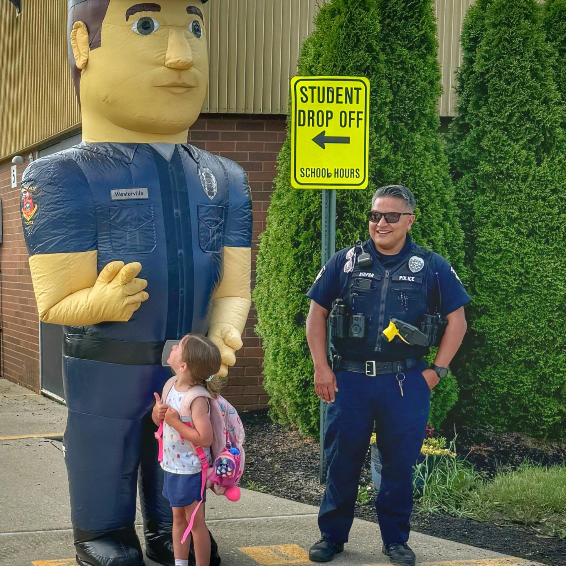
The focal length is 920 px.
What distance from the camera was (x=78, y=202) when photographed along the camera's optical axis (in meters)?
4.05

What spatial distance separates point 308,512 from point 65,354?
1.98 meters

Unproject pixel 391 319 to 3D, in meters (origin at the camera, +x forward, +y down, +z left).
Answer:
(4.43, 0.17, -0.52)

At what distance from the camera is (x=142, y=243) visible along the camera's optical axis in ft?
13.6

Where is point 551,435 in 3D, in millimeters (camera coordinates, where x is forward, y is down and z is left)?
(7302, 1194, -2108)

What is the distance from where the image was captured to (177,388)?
3971 millimetres

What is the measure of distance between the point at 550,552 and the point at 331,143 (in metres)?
2.59

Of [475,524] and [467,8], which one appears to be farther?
[467,8]

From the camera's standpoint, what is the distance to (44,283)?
4.06 metres

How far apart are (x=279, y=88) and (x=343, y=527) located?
4.61m

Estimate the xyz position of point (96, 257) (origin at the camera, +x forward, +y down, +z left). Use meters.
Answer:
(4.12, -0.11, 0.84)

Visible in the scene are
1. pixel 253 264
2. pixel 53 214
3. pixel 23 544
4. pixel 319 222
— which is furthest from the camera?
pixel 253 264

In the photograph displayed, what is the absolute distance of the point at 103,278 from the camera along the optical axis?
402 cm

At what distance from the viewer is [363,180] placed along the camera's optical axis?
558 centimetres

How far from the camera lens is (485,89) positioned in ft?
23.8

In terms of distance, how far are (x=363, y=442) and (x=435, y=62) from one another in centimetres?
352

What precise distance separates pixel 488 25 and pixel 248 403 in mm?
3816

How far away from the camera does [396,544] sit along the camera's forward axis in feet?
14.8

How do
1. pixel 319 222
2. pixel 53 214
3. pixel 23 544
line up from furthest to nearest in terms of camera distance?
pixel 319 222
pixel 23 544
pixel 53 214

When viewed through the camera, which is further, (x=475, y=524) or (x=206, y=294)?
(x=475, y=524)

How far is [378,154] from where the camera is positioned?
22.1ft

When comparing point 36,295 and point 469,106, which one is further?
point 469,106

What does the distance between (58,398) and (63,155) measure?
5.87 m
